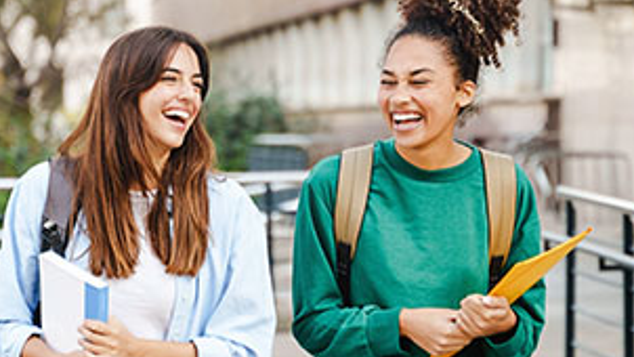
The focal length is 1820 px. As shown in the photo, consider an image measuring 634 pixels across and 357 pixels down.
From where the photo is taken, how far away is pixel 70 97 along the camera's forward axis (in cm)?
3342

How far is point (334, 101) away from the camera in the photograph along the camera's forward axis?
32112 mm

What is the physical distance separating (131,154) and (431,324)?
654 millimetres

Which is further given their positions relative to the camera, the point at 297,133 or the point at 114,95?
the point at 297,133

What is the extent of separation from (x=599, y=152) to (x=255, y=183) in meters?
7.50

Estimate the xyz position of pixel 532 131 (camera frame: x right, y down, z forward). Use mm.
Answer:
(2657, -583, 22471)

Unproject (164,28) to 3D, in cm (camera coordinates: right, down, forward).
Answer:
(-30, -30, 361)

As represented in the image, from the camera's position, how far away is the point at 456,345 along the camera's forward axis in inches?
136

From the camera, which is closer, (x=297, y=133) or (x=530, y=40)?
(x=530, y=40)

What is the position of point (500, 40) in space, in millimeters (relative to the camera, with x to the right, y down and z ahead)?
(387, -289, 3841)

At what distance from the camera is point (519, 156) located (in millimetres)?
21227

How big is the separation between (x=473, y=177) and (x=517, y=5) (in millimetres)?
405

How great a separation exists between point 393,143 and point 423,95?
0.41 ft

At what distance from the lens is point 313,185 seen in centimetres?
359

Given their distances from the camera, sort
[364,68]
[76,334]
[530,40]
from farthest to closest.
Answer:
1. [364,68]
2. [530,40]
3. [76,334]

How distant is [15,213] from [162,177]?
284 mm

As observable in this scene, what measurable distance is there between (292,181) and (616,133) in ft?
24.2

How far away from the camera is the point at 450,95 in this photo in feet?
11.9

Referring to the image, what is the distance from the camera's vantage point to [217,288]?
11.4 feet

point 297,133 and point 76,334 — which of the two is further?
point 297,133

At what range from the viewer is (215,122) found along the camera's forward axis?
28.9 m

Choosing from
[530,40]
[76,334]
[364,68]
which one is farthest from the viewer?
[364,68]

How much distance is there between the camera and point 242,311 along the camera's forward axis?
3.46m
